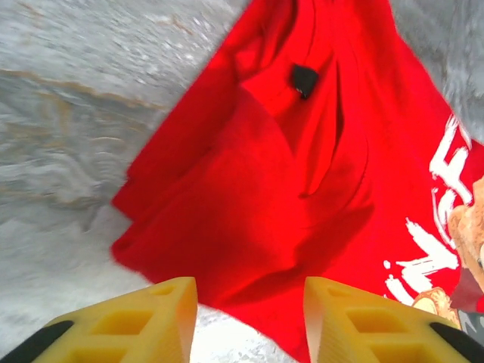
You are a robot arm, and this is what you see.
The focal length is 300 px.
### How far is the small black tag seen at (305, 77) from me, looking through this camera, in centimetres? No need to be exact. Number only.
16

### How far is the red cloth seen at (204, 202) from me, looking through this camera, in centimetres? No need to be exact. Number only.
14

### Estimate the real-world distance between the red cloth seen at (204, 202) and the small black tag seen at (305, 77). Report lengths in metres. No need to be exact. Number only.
0.09

